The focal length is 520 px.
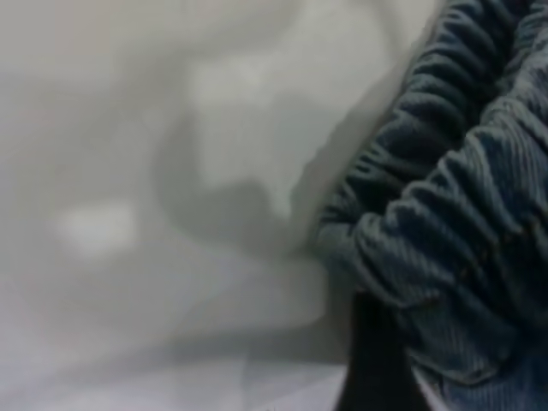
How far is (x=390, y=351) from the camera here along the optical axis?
0.099 metres

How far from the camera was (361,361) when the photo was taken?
9.6cm

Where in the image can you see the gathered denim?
(445, 241)

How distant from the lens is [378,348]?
0.100 metres

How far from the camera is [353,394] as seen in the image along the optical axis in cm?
8.5
